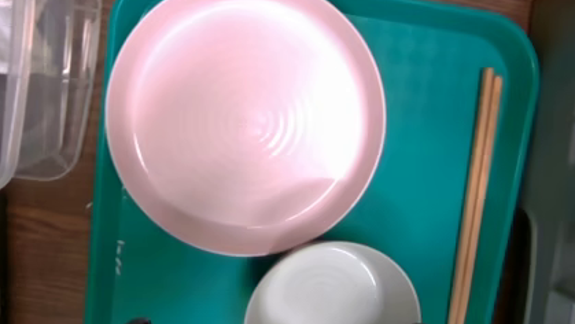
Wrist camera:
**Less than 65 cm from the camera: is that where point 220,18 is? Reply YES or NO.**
YES.

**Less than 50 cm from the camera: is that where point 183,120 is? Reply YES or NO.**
YES.

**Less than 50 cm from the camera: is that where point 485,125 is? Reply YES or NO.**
YES.

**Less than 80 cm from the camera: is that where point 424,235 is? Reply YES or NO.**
YES.

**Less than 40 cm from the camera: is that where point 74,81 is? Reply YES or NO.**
YES.

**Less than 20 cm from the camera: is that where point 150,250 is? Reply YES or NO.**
NO.

